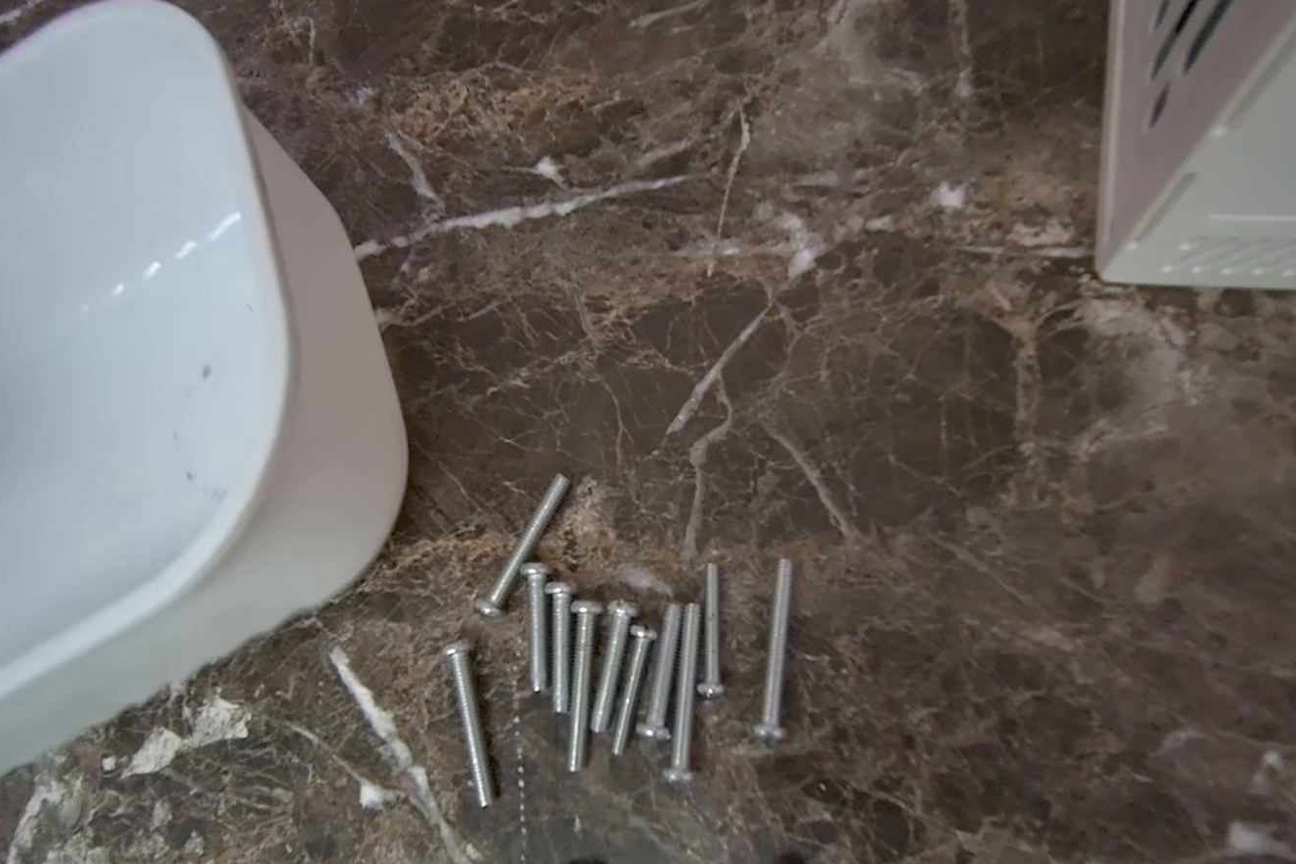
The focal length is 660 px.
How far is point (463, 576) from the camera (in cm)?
19.9
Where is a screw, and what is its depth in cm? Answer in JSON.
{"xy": [489, 602], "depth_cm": 18.7}
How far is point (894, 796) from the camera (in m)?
0.164
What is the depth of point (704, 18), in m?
0.214
